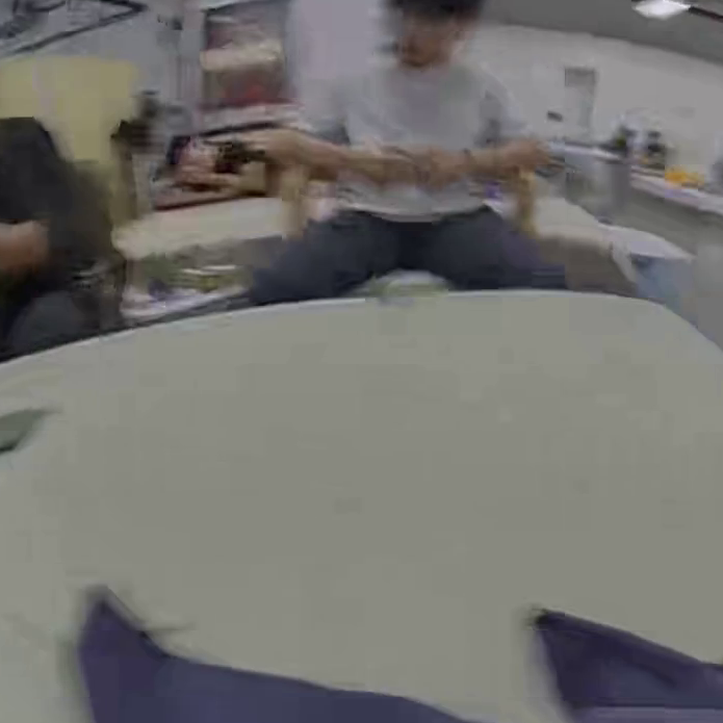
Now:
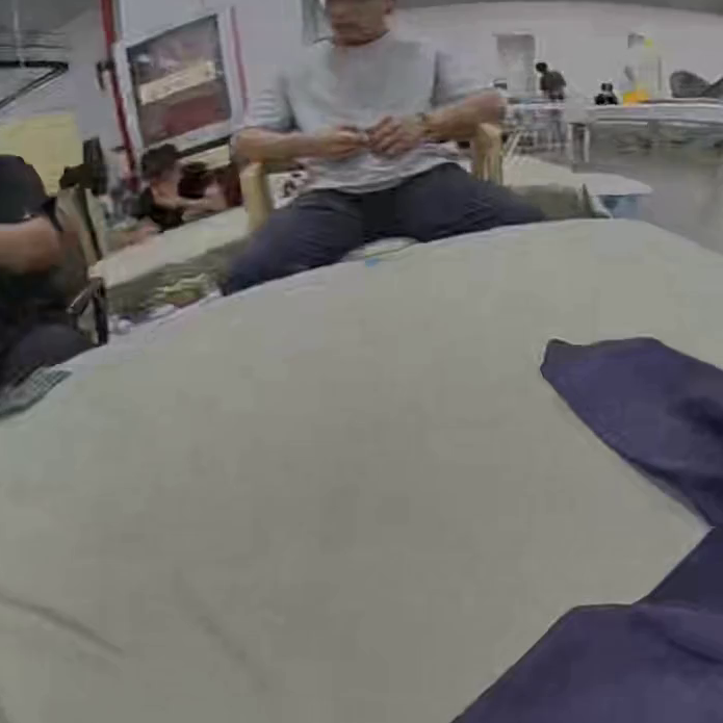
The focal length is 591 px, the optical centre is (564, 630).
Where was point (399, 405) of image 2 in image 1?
[389, 492]
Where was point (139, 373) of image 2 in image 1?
[136, 372]
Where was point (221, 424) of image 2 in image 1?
[214, 471]
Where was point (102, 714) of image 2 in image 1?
out of view
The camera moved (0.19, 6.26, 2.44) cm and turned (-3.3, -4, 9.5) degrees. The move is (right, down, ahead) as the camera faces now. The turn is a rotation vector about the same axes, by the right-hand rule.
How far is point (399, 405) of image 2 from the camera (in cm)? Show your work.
Same point in image 1: (389, 492)
Lens distortion: too large to triangulate
Depth ≈ 43.7 cm
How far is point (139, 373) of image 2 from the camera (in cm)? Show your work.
Same point in image 1: (136, 372)
Lens distortion: too large to triangulate
Depth ≈ 56.3 cm
